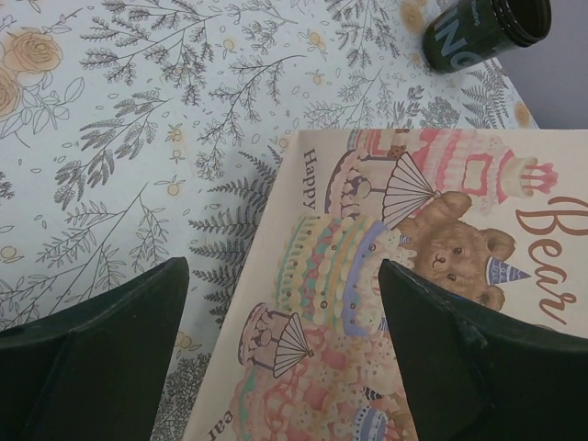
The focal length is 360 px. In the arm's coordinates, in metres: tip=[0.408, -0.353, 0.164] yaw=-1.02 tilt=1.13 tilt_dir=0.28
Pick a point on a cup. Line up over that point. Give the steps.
Cup: pixel (476, 29)
Going straight down, the gripper lands at: (192, 276)
Gap right in the picture: about 0.252 m
Gap up in the picture: about 0.251 m
Picture right, in the arm's axes = (cos(yaw), sin(yaw)) = (cos(-1.02), sin(-1.02)) = (0.523, -0.852)
Picture up, in the arm's axes = (-sin(yaw), cos(yaw)) = (0.852, 0.523)
Move = gap right * picture right + gap up * picture up = 0.252 * (0.523, -0.852) + 0.251 * (0.852, 0.523) = (0.346, -0.083) m
Goal = tip + move = (0.408, -0.353) + (0.346, -0.083) = (0.754, -0.436) m
Length of the move = sqrt(0.346^2 + (-0.083)^2) = 0.356 m
Already lined up (within 0.02 m)? 0.356 >= 0.02, so no
